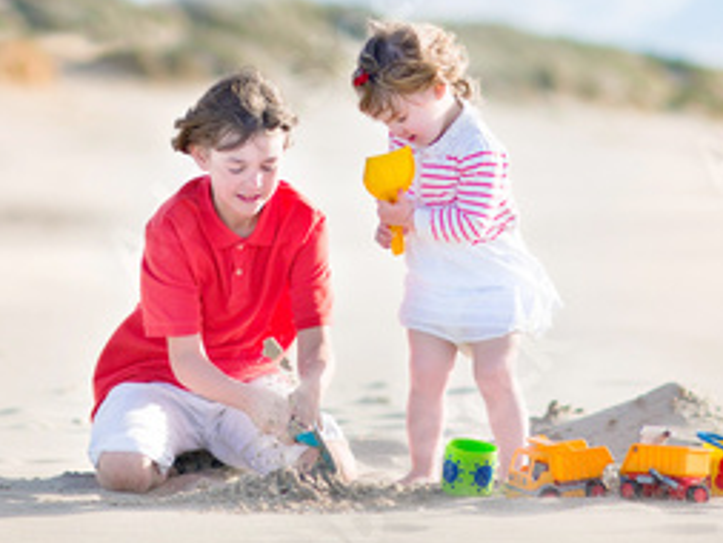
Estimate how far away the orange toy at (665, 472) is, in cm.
432.8
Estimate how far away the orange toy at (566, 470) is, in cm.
439.5
